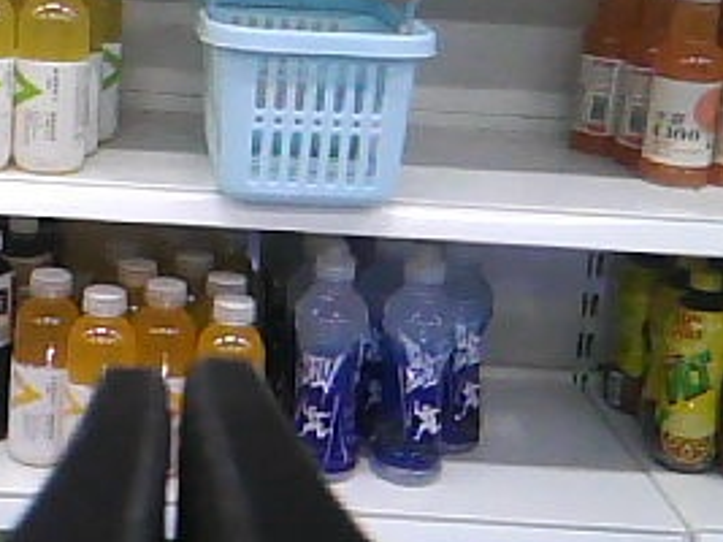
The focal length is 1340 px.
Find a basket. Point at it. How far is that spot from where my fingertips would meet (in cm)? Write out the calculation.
Where the fingertips would meet: pixel (181, 454), depth: about 12.0 cm
Basket: pixel (307, 96), depth: about 111.0 cm
Forward = object depth - fingertip depth = 111.0 - 12.0 = 99.0 cm
Right of the fingertips: about 10.7 cm
Down from the fingertips: about -4.9 cm
Total distance = sqrt(forward^2 + right^2 + down^2) = sqrt(99.0^2 + 10.7^2 + (-4.9)^2) = 99.7 cm
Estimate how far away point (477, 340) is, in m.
1.355
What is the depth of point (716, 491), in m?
1.323
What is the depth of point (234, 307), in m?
1.223
